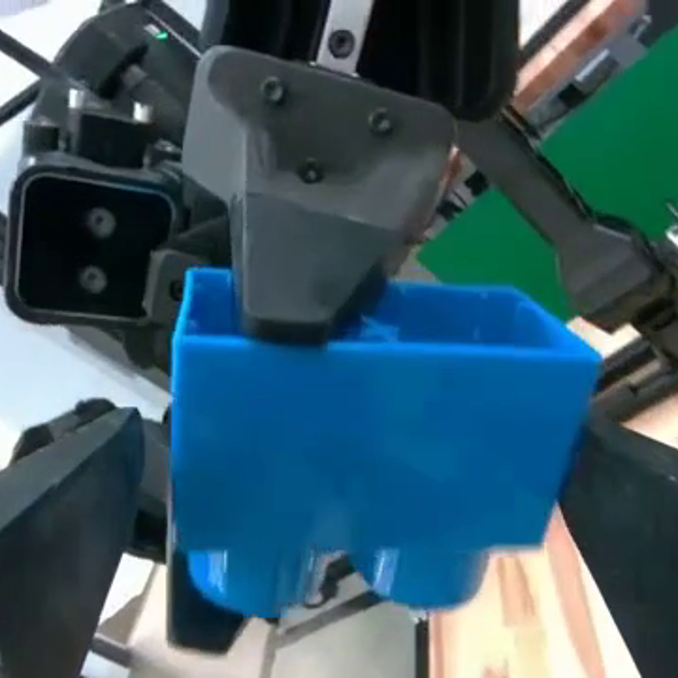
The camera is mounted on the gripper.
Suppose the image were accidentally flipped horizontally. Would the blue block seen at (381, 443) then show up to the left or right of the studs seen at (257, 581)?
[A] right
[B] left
B
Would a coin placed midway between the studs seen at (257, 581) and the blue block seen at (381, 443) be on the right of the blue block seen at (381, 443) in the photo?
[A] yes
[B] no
B
